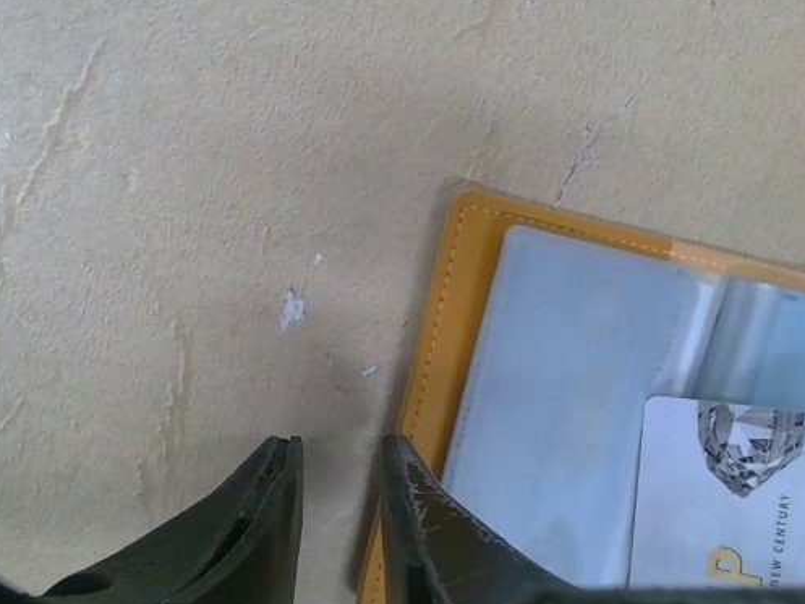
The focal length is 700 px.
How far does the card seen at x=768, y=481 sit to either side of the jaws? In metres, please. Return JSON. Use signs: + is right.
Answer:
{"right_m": 0.100}
